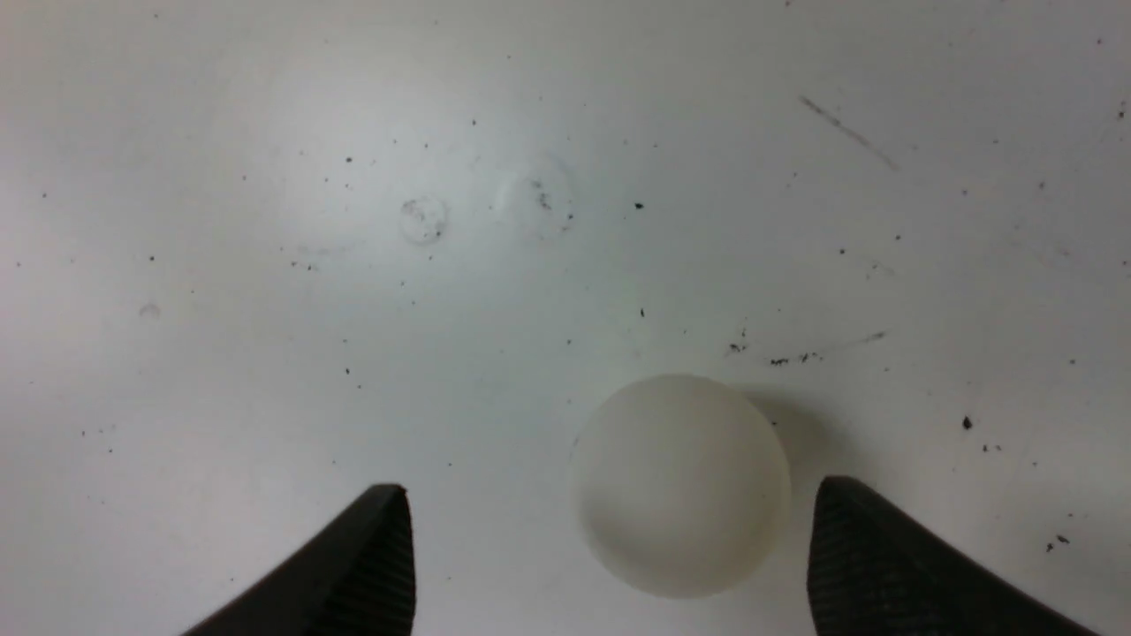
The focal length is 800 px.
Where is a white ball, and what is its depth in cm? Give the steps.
Position in the image: (677, 465)
Endpoints: (645, 379), (716, 591)
Apparent size = √((716 − 645)² + (591 − 379)²) = 224 px
Actual size ≈ 4.0 cm
Distance from the camera = focal length × actual size / apparent size = 800 × 4.0 / 224 = 14.3 cm
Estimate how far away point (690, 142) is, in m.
0.165
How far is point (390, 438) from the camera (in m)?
0.187
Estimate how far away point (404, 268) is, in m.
0.185
